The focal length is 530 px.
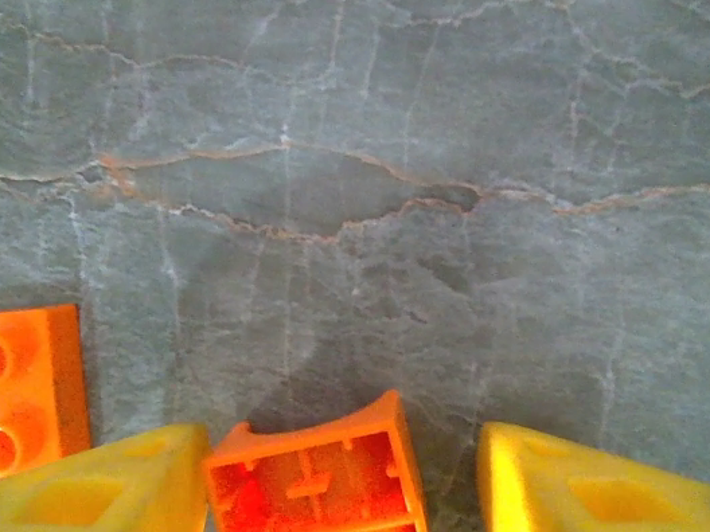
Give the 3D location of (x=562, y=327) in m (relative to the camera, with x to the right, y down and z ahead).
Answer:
(0.037, 0.011, 0.094)

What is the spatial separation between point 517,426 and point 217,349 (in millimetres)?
56

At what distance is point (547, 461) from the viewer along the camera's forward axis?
0.249 ft

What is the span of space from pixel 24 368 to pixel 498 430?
85mm

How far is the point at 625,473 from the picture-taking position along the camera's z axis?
73mm

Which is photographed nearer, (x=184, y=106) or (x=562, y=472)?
(x=562, y=472)

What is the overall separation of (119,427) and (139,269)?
3.2 centimetres

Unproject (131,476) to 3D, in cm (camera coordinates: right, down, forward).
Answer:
(-3.0, 2.8, 7.1)

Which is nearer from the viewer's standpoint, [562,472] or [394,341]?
[562,472]

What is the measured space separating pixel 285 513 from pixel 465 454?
34 mm

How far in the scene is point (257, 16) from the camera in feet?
0.32

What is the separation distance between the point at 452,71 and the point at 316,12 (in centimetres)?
2.8

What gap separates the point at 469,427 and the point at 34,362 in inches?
3.18

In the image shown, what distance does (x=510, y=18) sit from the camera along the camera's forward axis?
93 mm

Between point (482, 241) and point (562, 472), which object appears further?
point (482, 241)

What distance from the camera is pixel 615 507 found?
0.07m

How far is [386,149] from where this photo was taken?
9.6cm

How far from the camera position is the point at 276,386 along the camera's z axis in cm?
10.0

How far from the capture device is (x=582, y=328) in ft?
0.31

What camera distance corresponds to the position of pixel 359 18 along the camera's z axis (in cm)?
9.6

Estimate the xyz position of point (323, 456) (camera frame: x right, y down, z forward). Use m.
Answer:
(-0.005, 0.030, 0.084)
